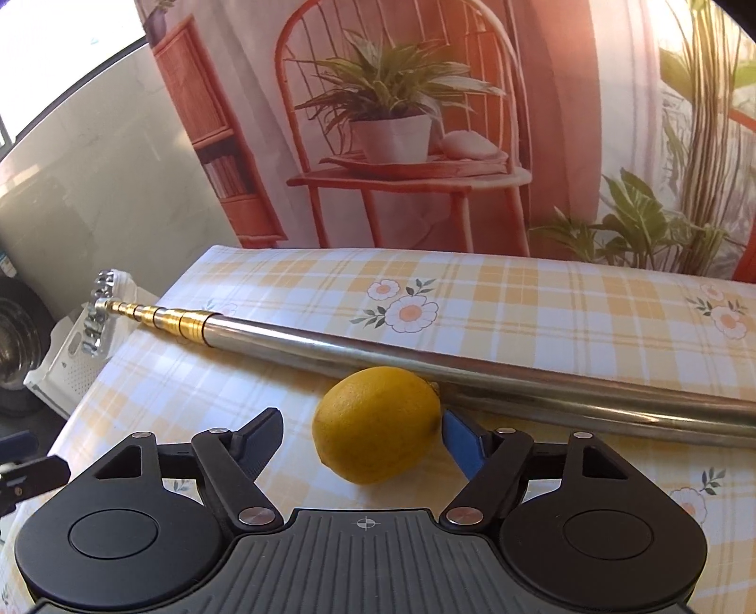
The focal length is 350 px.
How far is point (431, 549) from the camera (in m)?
0.049
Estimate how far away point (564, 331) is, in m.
0.208
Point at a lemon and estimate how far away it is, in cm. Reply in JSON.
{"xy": [379, 426], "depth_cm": 14.8}
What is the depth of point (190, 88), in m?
0.562
